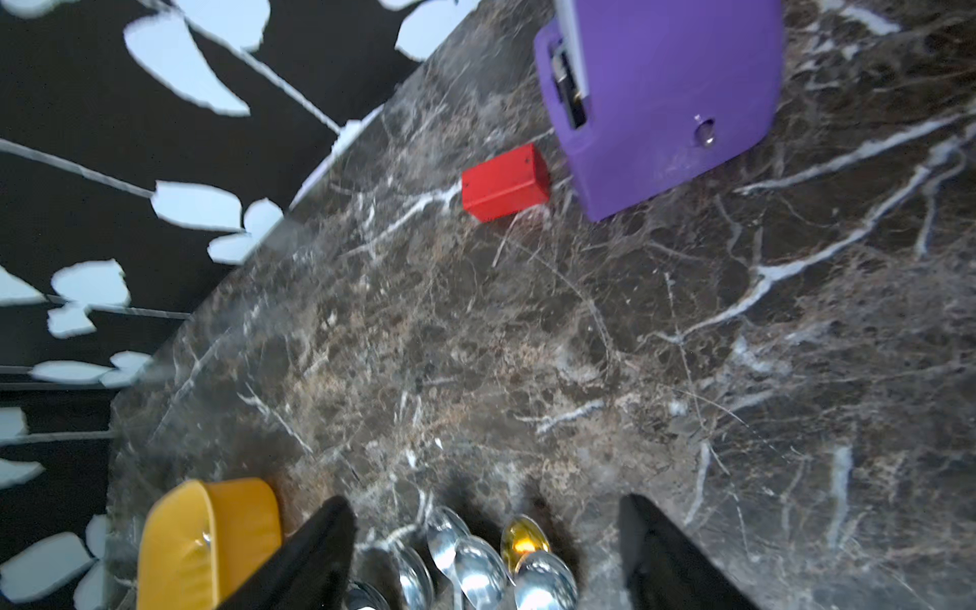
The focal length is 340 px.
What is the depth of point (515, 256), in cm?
25.9
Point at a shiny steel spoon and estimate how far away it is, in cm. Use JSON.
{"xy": [483, 577], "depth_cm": 21.7}
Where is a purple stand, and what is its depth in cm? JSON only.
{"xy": [682, 62], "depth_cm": 13.9}
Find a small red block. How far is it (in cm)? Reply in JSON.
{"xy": [506, 185], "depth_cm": 23.6}
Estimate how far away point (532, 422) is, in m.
0.233
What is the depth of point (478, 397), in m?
0.258
